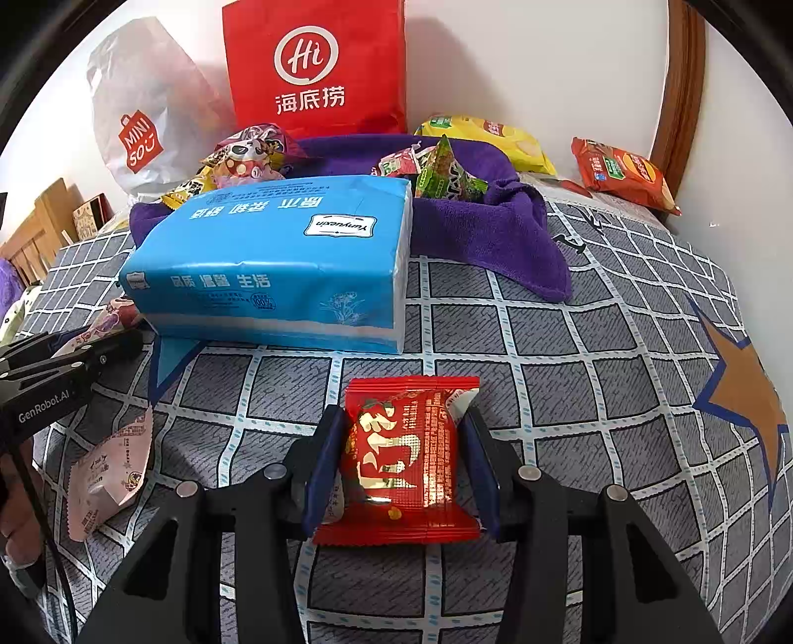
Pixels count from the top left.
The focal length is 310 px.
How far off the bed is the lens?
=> Around 11.6 cm
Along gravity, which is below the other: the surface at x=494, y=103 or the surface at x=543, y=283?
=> The surface at x=543, y=283
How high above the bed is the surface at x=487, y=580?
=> Around 0.0 cm
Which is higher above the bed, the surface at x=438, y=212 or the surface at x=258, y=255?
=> The surface at x=258, y=255
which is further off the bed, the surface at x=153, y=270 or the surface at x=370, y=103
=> The surface at x=370, y=103
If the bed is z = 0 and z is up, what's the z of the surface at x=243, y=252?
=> Around 5.5 cm
